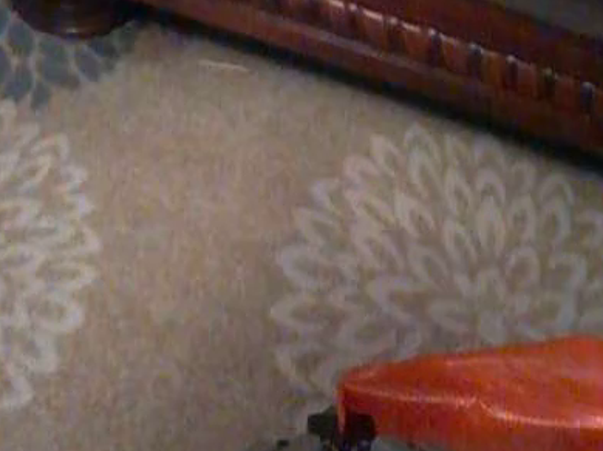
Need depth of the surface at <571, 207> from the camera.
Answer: It's about 24 in away.
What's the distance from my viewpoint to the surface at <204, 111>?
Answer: It's roughly 24 in from the lens.
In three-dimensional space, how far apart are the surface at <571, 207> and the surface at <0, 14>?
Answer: Somewhere around 29 in.
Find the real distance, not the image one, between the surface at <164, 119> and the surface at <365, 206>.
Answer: It's about 10 in.
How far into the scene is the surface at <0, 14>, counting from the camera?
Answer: 25 in.
